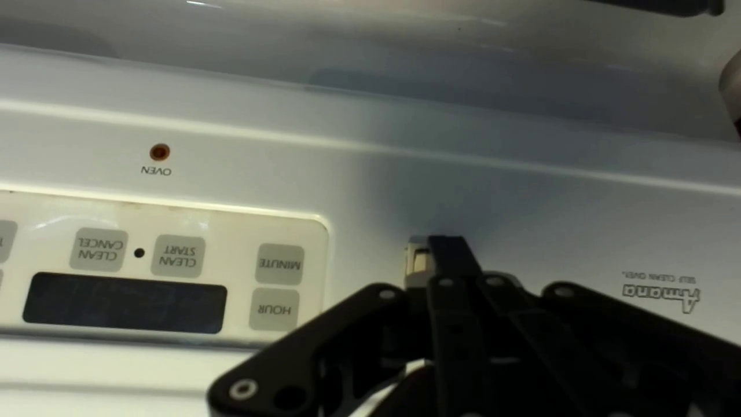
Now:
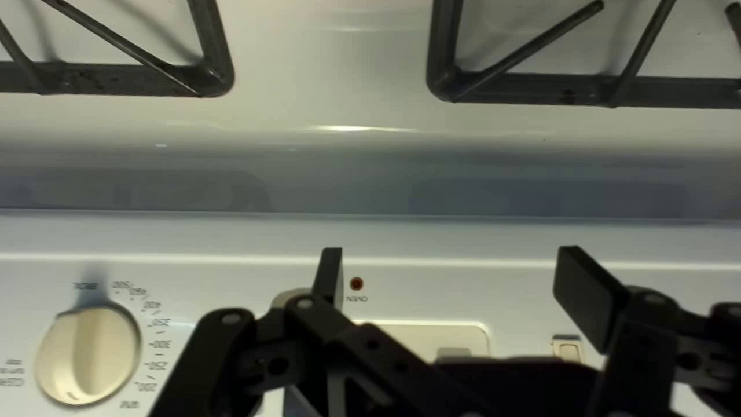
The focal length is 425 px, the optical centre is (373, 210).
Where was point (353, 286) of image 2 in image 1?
[154, 154]
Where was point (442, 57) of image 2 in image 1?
out of view
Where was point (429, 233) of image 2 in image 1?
[275, 99]
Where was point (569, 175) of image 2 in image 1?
[485, 79]
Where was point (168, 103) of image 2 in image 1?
out of view
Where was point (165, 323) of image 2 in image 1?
out of view
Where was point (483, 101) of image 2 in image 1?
out of view
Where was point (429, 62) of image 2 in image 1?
out of view
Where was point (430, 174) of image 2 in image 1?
[322, 56]
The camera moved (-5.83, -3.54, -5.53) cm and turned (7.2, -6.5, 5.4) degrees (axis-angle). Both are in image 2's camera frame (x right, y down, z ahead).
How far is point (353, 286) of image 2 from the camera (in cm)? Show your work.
Match in image 1: (154, 154)
Lens distortion: small
With the camera's turn undone = (154, 154) rotated by (-7.2, 6.5, -5.4) degrees = (211, 227)
Disparity in x = 211 - 353 = -142 px
Pixels from centre = 211 - 373 = -162 px
Depth = (focal length × move right - pixels from centre × move ahead) / disparity = (425 × (-5.83) - (-162) × (-5.53)) / (-142) = (-2477.75 - 895.86) / (-142) = -3373.61 / (-142) = 23.8 cm
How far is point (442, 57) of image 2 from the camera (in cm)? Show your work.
Match in image 1: out of view, so can't triangulate
Depth by eye ≈ 30.2 cm
